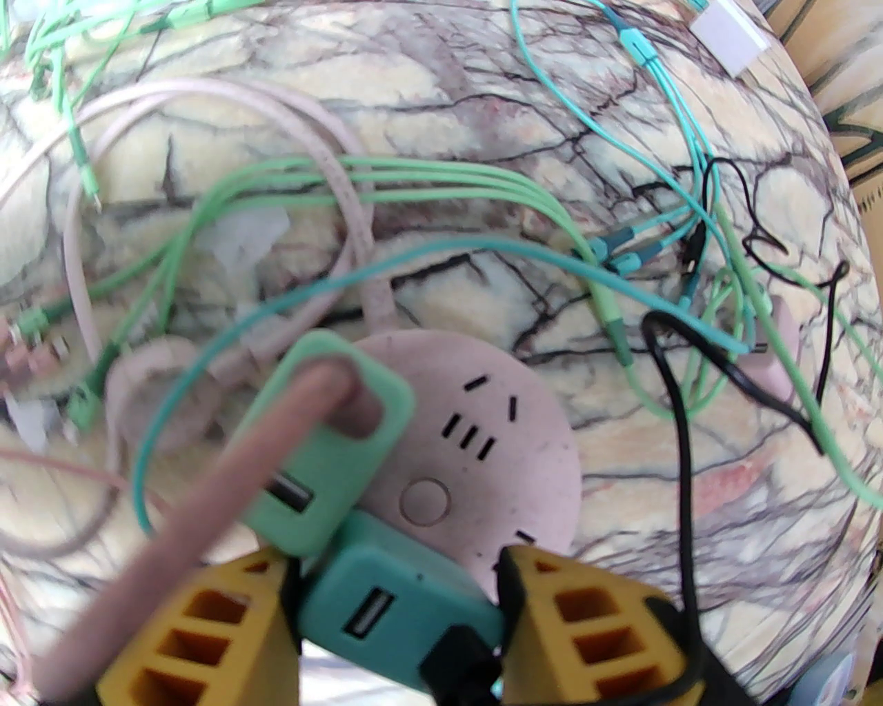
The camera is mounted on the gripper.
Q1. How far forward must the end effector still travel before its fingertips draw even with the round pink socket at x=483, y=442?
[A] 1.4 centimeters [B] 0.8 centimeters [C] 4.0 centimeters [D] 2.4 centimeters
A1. C

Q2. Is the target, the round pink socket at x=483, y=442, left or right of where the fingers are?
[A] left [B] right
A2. B

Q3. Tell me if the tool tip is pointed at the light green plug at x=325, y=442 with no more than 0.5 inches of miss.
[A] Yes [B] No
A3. B

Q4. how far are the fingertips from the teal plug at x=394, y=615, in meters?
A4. 0.017 meters

